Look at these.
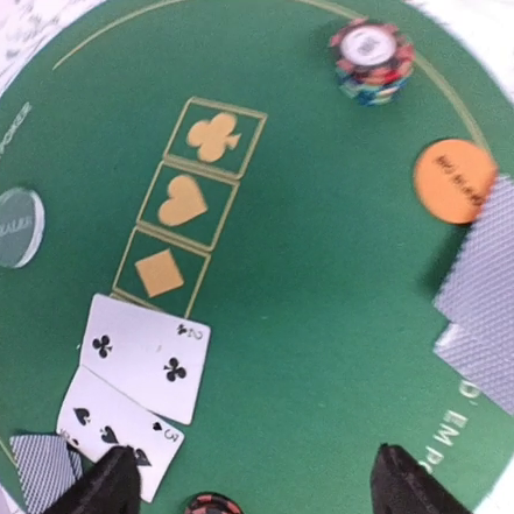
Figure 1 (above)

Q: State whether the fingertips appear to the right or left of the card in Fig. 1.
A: right
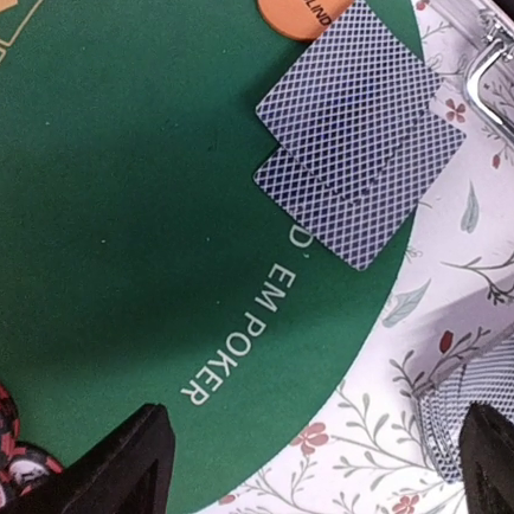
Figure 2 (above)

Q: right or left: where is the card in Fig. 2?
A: right
